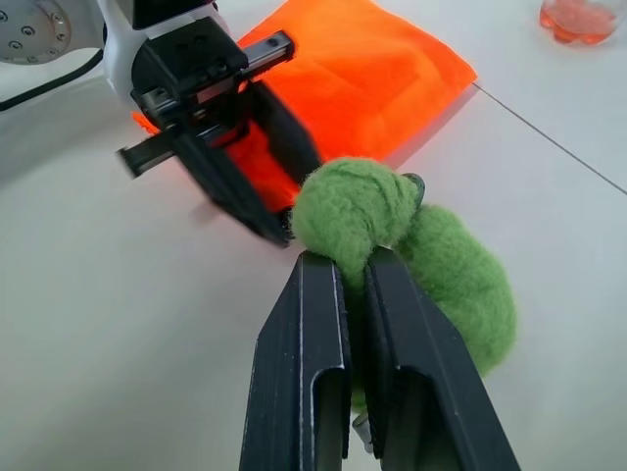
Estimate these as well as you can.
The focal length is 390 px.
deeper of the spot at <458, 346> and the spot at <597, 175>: the spot at <597, 175>
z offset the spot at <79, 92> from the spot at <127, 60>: 114 millimeters
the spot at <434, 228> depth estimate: 98 millimeters
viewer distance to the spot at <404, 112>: 269 millimeters
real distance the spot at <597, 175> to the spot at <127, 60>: 296 millimeters
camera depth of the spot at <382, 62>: 281 millimeters
